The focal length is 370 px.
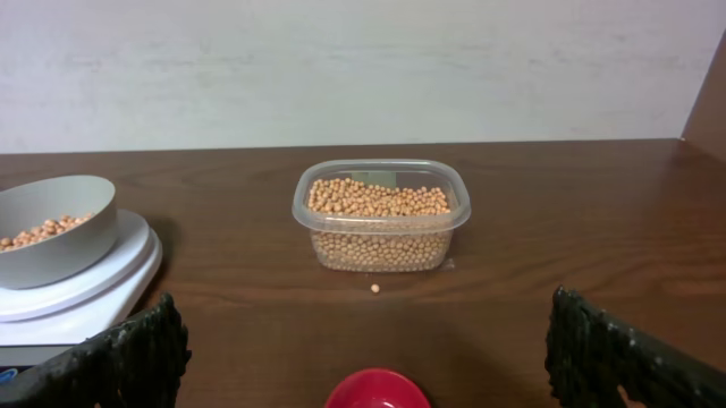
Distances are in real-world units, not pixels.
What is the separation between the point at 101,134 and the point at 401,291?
560 mm

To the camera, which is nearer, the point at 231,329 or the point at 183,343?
the point at 183,343

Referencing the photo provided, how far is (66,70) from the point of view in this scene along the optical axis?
54.2 centimetres

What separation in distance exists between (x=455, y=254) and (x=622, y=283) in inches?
5.94

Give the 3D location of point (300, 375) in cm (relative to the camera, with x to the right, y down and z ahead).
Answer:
(-4.3, 12.5, 26.3)

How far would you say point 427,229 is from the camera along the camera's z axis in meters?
0.307

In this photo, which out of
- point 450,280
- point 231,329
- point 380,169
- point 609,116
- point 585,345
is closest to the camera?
point 585,345

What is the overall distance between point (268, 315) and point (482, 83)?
0.476 meters

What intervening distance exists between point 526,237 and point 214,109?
48.6cm

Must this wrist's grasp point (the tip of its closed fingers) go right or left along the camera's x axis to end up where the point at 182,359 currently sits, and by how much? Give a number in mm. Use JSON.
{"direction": "left", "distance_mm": 47}

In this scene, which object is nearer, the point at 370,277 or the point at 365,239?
the point at 365,239

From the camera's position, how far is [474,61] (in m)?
0.562

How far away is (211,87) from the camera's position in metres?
0.563

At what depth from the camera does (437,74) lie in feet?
1.866

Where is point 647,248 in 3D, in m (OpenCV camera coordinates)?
(0.300, 0.049, 0.379)

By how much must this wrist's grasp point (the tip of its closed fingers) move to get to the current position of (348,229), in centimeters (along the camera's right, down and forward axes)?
(-0.9, -1.2, 21.3)

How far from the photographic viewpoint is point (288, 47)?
1.766ft

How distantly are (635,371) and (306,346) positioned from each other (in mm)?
253

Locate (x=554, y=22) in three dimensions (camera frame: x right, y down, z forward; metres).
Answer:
(0.288, -0.266, 0.539)

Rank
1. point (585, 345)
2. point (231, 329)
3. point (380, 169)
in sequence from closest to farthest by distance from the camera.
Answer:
point (585, 345), point (231, 329), point (380, 169)

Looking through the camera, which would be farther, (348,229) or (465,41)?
(465,41)

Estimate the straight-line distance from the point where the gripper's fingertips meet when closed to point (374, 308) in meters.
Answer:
0.226

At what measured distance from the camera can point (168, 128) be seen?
0.592 meters

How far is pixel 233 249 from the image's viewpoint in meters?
0.387

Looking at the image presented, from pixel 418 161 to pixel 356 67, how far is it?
0.779 feet

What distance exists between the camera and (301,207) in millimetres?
321

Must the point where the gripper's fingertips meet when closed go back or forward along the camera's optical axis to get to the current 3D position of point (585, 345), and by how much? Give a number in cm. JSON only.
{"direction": "back", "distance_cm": 2.0}
